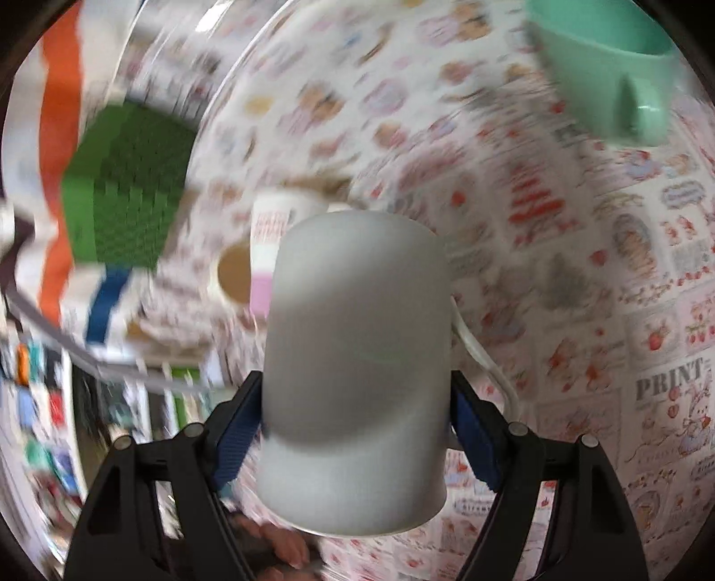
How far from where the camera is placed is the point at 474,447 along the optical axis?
7.5 cm

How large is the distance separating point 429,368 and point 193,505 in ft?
0.270

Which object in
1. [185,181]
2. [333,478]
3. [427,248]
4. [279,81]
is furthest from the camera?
[185,181]

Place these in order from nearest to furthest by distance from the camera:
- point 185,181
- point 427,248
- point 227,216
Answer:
1. point 427,248
2. point 185,181
3. point 227,216

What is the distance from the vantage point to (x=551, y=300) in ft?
0.416

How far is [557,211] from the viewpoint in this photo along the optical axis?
0.414 ft

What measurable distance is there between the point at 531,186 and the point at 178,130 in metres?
0.332

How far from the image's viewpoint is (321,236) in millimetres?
89

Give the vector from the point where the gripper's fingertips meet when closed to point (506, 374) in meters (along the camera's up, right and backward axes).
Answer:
(-0.007, 0.087, -0.011)

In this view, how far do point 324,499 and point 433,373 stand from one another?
58mm

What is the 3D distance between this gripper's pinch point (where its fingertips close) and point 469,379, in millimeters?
76

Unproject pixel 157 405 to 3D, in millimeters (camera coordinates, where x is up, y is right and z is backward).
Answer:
(-556, -1058, -1097)

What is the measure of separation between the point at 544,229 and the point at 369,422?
145mm

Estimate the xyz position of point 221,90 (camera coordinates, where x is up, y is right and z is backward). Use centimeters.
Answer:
(19.3, -12.3, -17.3)

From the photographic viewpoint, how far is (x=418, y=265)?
0.092m

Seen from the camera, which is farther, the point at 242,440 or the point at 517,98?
the point at 517,98

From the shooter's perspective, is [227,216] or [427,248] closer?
[427,248]

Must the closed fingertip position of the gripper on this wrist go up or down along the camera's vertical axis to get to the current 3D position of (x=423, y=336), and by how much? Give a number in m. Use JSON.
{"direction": "up", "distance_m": 0.025}

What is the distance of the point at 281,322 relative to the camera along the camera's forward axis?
92mm

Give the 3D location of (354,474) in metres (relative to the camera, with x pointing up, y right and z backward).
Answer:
(-0.055, -0.001, -0.075)

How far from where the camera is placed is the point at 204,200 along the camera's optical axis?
237 millimetres

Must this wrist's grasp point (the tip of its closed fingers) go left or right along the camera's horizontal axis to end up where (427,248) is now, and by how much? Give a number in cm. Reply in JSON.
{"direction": "right", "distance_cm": 2.5}

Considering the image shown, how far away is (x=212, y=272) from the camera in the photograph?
0.902 feet

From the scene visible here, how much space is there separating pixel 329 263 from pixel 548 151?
0.546 ft

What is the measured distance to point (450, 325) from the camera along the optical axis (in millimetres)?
104

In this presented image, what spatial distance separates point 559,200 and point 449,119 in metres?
0.117

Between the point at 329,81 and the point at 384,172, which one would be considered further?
the point at 384,172
